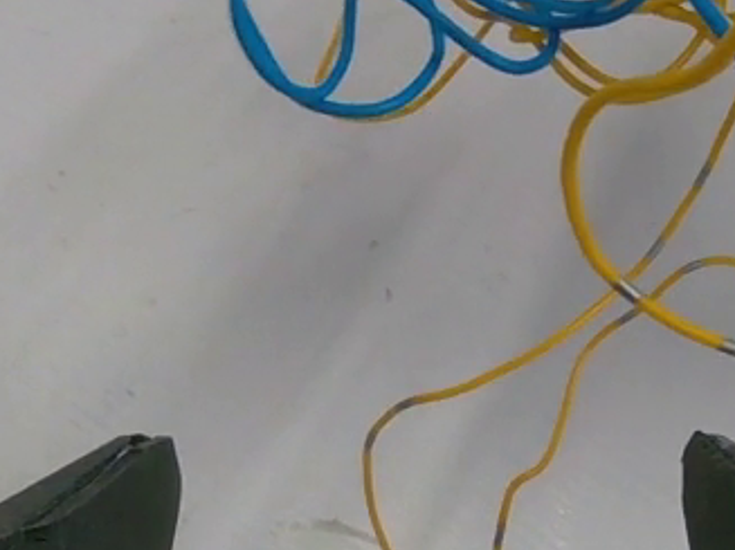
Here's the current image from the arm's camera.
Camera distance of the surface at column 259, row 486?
25.0 centimeters.
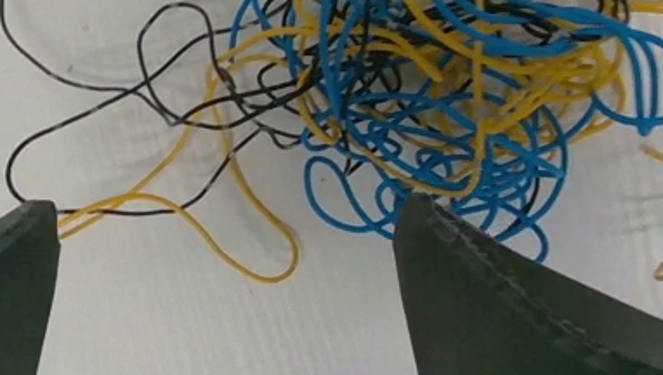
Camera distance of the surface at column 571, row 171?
23.7 centimeters.
